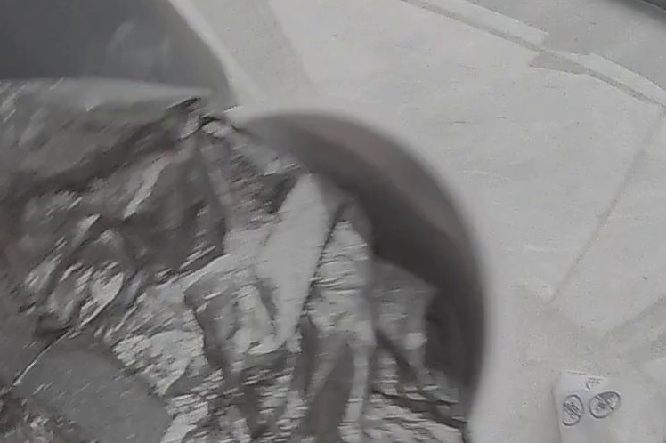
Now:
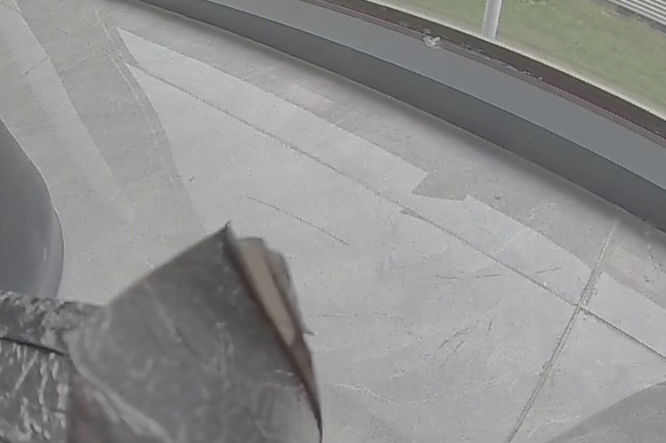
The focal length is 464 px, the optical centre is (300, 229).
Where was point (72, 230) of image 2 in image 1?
[243, 90]
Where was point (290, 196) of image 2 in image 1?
[419, 37]
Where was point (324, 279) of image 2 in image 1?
[454, 97]
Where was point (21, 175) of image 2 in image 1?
[204, 46]
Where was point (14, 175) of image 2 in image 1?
[200, 45]
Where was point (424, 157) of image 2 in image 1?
out of view
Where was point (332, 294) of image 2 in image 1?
[462, 107]
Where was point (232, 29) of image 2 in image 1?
out of view
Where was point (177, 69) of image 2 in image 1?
out of view
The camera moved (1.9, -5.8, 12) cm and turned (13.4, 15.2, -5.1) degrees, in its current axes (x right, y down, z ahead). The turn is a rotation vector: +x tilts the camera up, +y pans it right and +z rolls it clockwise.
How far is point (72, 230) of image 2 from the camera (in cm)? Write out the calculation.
Match in image 1: (243, 90)
Lens distortion: too large to triangulate
Estimated depth ≈ 45.8 cm
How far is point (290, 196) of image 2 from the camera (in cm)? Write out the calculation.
Match in image 1: (419, 37)
Lens distortion: too large to triangulate
Estimated depth ≈ 45.1 cm
